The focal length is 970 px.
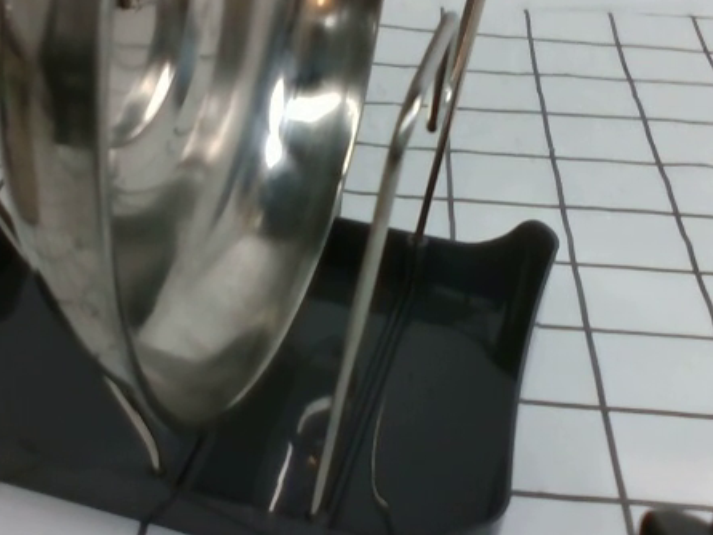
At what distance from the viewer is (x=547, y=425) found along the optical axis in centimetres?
33.9

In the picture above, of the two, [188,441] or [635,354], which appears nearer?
[188,441]

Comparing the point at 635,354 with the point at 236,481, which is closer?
the point at 236,481

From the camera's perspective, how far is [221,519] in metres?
0.280

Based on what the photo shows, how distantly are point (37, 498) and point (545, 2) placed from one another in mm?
419

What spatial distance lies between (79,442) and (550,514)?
154mm

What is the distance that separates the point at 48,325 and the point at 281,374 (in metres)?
0.088

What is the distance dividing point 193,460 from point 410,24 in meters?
0.330

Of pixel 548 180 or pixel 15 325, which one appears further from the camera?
pixel 548 180

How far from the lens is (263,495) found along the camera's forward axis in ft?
0.988

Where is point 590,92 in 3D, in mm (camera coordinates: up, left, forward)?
(91, -121, 520)

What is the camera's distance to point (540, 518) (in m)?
0.308

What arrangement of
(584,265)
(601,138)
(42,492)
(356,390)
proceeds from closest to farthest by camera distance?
(42,492), (356,390), (584,265), (601,138)

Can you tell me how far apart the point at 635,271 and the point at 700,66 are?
7.61 inches

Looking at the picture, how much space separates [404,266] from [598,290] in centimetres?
7.9

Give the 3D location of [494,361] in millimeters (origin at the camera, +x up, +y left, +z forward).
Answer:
(-34, -50, 356)

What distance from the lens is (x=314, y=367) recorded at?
13.66 inches

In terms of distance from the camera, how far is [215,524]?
0.282 m

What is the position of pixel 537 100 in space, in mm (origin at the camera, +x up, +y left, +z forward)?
(85, -92, 508)

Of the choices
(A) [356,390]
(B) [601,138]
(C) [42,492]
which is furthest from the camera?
(B) [601,138]

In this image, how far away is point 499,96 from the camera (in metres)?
0.507

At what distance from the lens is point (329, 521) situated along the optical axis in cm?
29.4

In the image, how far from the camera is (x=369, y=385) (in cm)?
34.2
